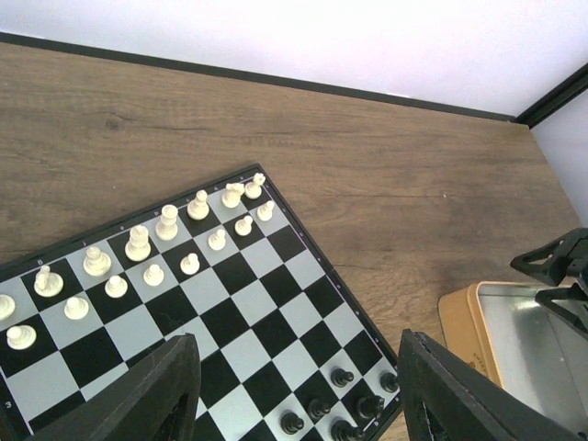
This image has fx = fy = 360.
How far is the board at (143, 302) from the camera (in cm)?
30.1
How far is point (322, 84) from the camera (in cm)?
55.4
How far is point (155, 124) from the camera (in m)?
0.388
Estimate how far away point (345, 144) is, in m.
0.486
